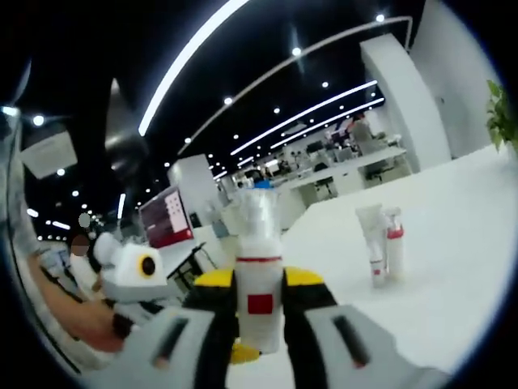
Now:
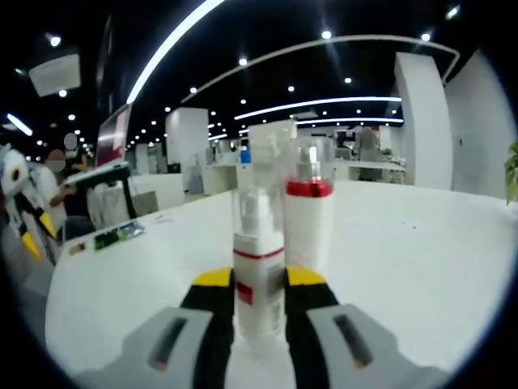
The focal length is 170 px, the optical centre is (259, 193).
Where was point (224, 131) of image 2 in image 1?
[224, 169]
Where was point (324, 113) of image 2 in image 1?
[311, 120]
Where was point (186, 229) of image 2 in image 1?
hidden
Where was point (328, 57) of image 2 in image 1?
[301, 70]
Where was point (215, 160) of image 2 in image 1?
[230, 201]
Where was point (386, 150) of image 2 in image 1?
[379, 134]
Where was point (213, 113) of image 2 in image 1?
[210, 155]
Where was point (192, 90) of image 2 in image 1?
[186, 140]
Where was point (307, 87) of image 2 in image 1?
[290, 104]
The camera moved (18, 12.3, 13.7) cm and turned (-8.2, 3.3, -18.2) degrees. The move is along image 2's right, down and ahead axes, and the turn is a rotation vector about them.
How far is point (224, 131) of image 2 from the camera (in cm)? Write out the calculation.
Match in image 1: (224, 169)
Lens distortion: small
Without the rotation = (224, 169) rotated by (8.2, -3.3, 18.2) degrees = (226, 131)
Parallax in x = 226 - 224 = 2 px, too small to triangulate
Depth by eye ≈ 531.1 cm
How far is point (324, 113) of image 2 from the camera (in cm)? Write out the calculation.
Match in image 1: (311, 120)
Lens distortion: too large to triangulate
Depth by eye ≈ 517.7 cm
